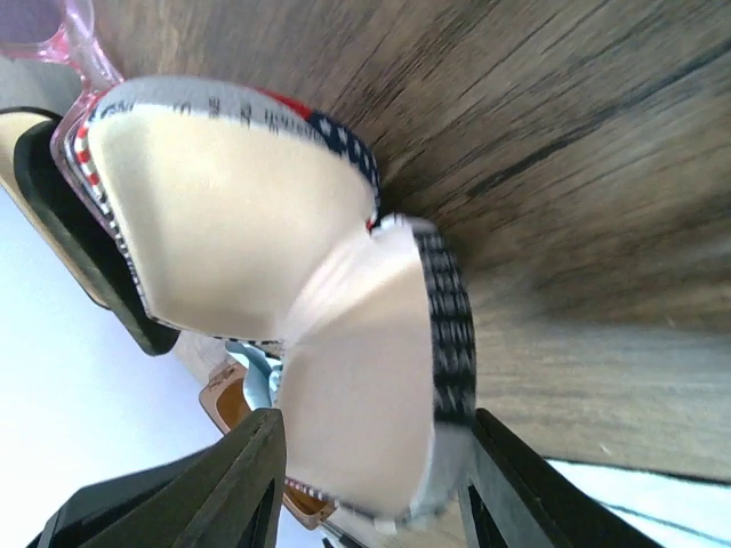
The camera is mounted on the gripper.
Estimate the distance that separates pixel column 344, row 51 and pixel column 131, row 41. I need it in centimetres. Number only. 10.3
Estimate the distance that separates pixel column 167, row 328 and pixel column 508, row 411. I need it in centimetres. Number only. 24.1
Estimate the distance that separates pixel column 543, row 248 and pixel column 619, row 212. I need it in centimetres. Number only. 1.6
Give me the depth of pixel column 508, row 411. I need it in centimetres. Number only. 12.6
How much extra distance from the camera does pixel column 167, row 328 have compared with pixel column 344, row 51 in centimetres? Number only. 20.7
